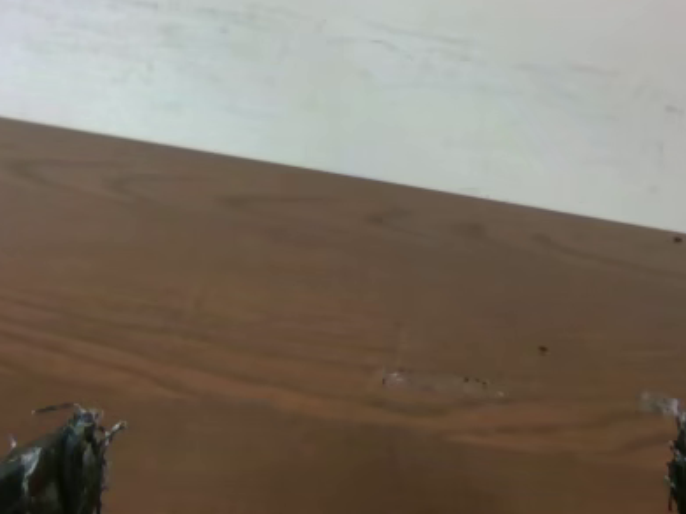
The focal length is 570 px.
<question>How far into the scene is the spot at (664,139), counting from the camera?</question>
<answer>55.2 centimeters</answer>
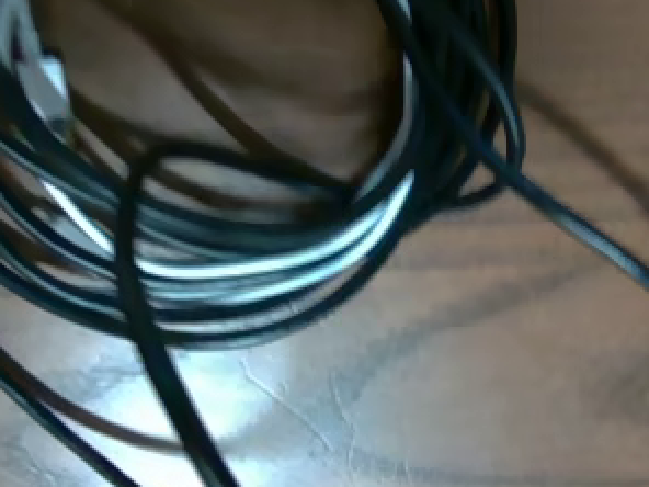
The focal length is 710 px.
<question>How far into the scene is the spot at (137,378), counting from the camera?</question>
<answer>20.0 centimeters</answer>
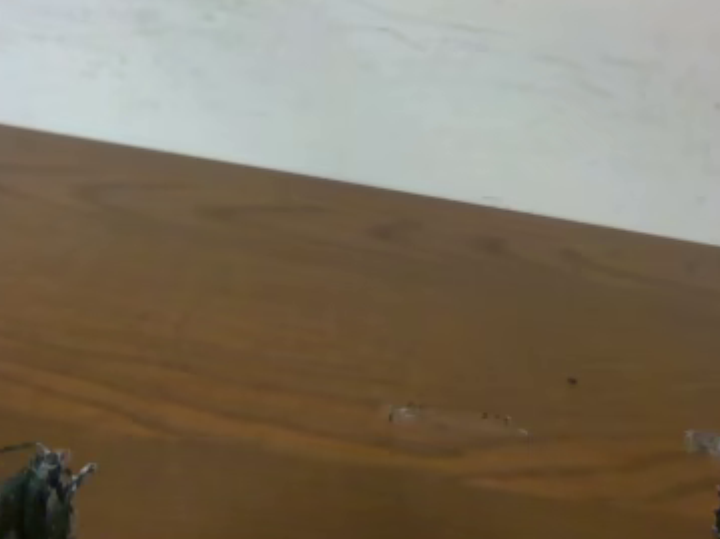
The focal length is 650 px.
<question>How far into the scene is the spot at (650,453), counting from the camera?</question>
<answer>35.3 centimeters</answer>
